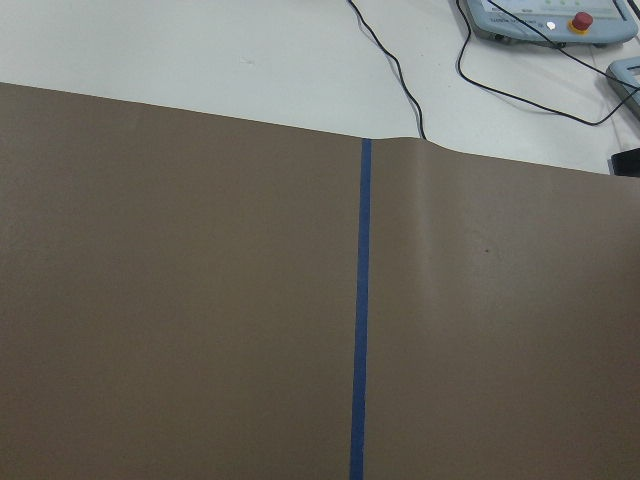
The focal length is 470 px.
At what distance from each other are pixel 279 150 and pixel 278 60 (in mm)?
268

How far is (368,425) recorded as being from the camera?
1.162ft

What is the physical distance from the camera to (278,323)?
1.251ft

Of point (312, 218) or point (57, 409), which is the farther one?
point (312, 218)

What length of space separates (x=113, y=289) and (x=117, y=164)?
124 millimetres

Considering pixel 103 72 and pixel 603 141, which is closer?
pixel 103 72

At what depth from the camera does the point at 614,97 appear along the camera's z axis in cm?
72.9

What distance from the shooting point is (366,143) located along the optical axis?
0.481 meters

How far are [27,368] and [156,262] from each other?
0.119 meters

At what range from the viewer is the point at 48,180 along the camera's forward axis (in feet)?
1.351

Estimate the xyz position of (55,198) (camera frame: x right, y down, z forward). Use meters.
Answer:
(-0.231, -0.038, 0.404)

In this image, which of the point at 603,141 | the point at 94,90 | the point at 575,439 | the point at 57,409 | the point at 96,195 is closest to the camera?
the point at 57,409

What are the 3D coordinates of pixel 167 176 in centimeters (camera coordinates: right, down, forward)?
(-14.2, -6.1, 43.0)

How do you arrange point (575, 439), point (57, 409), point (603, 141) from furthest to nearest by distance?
1. point (603, 141)
2. point (575, 439)
3. point (57, 409)

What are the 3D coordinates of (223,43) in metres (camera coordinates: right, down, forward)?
(-0.139, -0.286, 0.668)

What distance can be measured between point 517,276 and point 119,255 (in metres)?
0.355

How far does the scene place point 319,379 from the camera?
0.365 metres

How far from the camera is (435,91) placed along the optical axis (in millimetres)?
686

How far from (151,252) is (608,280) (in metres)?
0.424

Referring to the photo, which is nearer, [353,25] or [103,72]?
[103,72]

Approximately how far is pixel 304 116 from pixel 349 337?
350 mm

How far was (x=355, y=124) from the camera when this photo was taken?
63.4 centimetres

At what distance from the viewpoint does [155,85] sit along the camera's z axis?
2.013 feet
